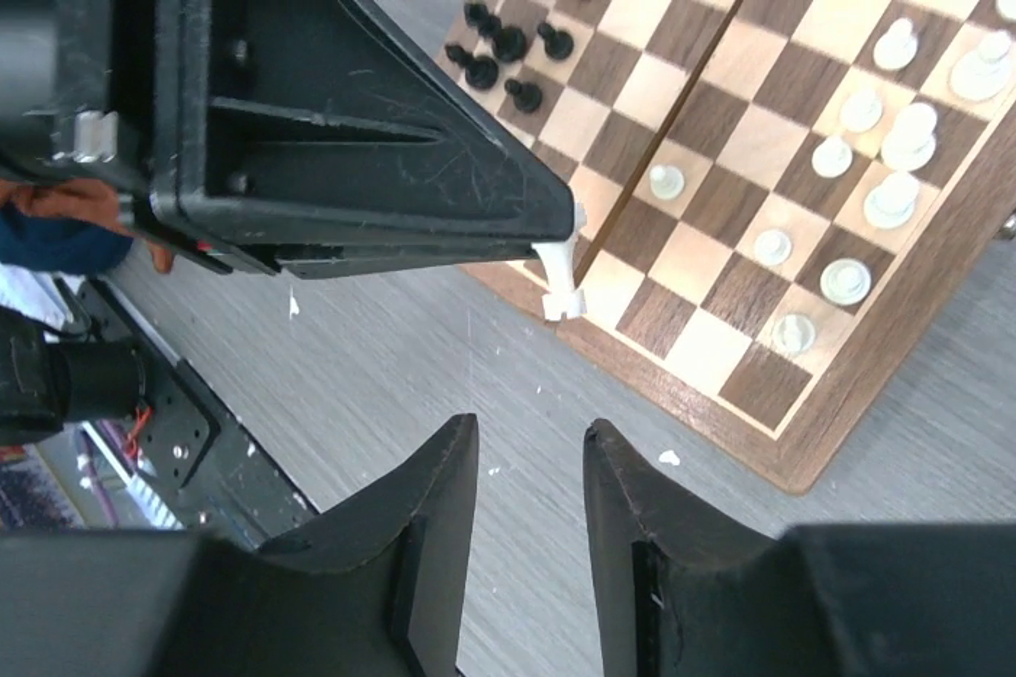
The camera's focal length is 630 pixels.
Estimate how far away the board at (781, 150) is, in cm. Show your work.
Real span ≈ 12.4 cm
Edge pixels: (689, 94), (926, 240)
Apparent span = √((926 − 689)² + (240 − 94)²) = 278 px
Distance = focal length × real span / apparent span = 630 × 12.4 / 278 = 28.1 cm
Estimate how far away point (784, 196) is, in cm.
28.1
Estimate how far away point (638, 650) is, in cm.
6.8
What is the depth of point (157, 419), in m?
0.491
